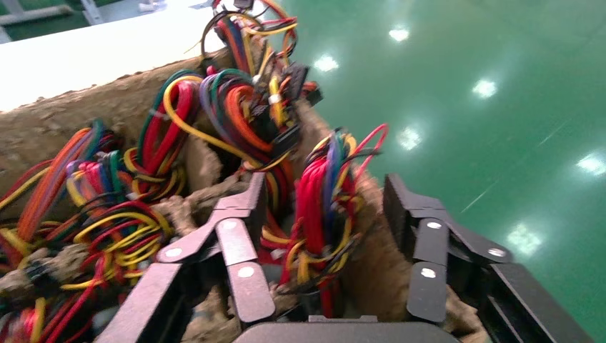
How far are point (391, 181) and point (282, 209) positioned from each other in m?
0.113

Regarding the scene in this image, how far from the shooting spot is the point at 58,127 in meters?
0.218

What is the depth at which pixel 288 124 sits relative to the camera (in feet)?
0.687

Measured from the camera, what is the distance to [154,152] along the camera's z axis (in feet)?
0.805

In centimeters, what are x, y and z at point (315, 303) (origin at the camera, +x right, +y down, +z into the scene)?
(0.6, 7.2, 17.5)

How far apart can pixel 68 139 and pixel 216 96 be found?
13.2 cm

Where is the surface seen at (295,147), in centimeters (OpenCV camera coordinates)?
(-0.7, -1.9, 22.0)

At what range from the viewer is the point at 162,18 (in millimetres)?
764

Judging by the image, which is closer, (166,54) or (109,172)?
(109,172)

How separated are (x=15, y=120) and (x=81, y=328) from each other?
0.145 m

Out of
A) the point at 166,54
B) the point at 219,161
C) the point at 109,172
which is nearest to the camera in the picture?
the point at 109,172

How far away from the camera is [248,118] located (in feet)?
0.618

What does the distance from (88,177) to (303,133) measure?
0.421 ft

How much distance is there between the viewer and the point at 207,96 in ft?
0.590

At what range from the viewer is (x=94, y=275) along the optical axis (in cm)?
17.1

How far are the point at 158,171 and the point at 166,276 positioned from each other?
0.550 ft

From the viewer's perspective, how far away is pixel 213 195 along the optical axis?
20.8cm

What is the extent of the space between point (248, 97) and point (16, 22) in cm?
222.7

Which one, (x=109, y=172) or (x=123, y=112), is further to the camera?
(x=123, y=112)

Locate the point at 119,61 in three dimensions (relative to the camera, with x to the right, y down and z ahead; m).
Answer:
(-0.393, -0.240, 0.655)

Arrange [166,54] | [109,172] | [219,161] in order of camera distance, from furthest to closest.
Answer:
[166,54]
[219,161]
[109,172]

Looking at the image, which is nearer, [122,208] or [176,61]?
[122,208]

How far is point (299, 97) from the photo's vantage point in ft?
0.734
